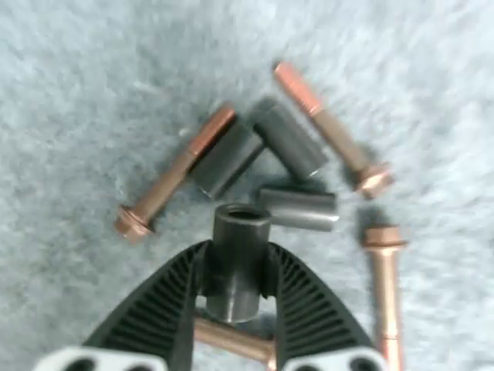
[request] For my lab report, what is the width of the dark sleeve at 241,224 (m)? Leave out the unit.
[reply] 0.020
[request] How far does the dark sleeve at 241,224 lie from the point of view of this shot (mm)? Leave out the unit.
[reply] 112
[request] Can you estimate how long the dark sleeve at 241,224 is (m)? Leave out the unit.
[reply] 0.040
